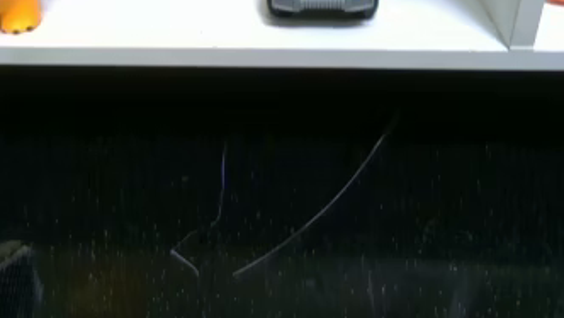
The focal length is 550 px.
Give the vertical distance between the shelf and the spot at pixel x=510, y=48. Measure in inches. 0.0 inches
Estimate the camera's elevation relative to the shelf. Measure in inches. 5.5 inches
